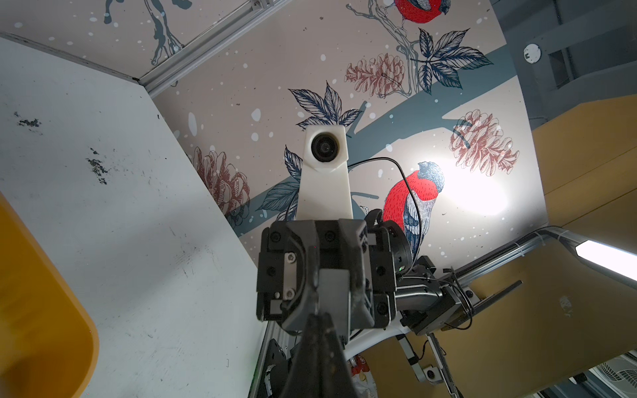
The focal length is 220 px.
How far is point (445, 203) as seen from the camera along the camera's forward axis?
732 mm

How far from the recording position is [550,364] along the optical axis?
916 millimetres

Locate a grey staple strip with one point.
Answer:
(333, 289)

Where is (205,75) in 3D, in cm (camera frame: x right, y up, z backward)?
(-33.5, 33.3, -67.2)

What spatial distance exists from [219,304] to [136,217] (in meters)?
0.238

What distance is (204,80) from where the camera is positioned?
674 mm

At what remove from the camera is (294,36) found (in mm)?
645

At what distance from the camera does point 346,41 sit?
639 millimetres

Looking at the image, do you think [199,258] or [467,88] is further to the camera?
[467,88]

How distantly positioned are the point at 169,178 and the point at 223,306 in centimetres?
31.1

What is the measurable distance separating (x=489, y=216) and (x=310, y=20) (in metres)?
0.808

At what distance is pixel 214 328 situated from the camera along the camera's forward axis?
0.452m

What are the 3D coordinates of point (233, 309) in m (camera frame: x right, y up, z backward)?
(-0.197, -0.256, -0.529)

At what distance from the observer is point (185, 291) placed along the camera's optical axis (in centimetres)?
43.1

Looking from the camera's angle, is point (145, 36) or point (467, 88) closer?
point (145, 36)

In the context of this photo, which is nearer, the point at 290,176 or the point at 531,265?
the point at 290,176

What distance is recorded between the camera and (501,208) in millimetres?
743

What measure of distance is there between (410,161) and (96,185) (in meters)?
0.734
